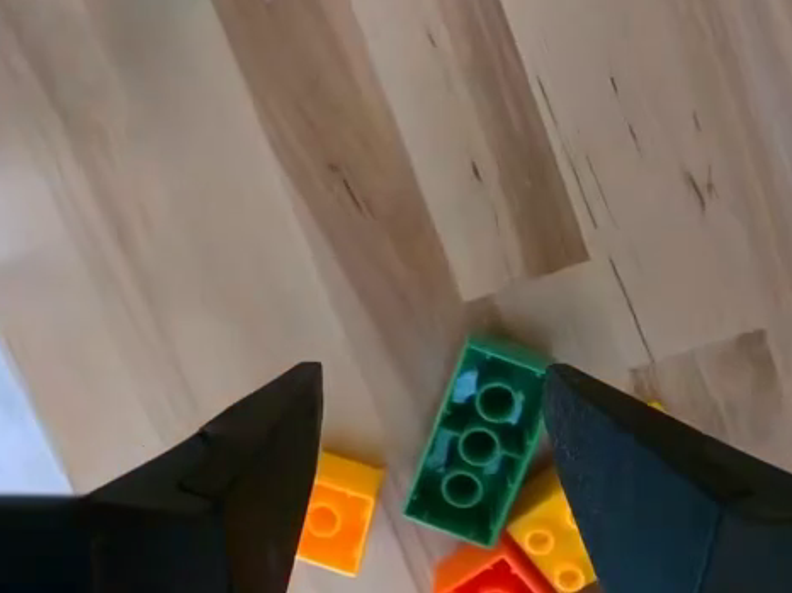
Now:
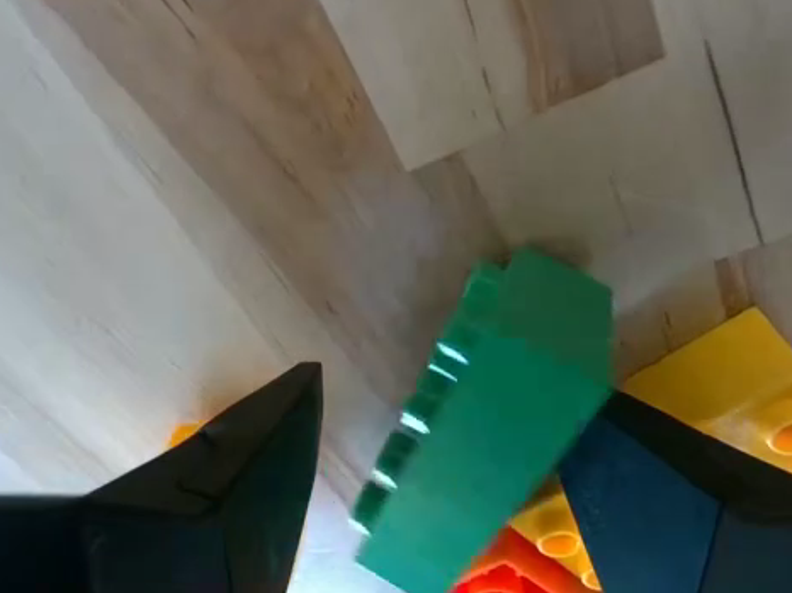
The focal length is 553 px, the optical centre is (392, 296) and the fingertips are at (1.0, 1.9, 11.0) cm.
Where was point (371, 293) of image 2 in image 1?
[436, 375]
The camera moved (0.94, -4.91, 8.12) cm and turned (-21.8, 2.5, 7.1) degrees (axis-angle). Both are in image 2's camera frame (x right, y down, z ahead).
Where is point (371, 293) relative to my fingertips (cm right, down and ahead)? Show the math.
In image 1: (436, 375)
Lens distortion: small
With the camera's turn undone = (436, 375) rotated by (21.8, -2.5, -7.1) degrees = (408, 157)
Shift in y = 157 - 293 = -136 px
Pixels from centre = 157 - 296 = -139 px
Depth = (focal length * move down - pixels from centre * move ahead) / shift = (553 * (-4.91) - (-139) * 8.12) / (-136) = (-2715.23 - (-1128.68)) / (-136) = -1586.55 / (-136) = 11.7 cm
Right of the camera = (x - centre x) * depth / focal length = (371 - 392) * 11.7 / 553 = -0.4 cm
Down from the camera = (y - centre y) * depth / focal length = (293 - 296) * 11.7 / 553 = -0.1 cm
From the fingertips = (right, down, depth) - fingertips = (-0.4, -0.1, 11.7) - (1.0, 1.9, 11.0) = (-1.4, -2.0, 0.7) cm
Is that point where the fingertips would close? maybe
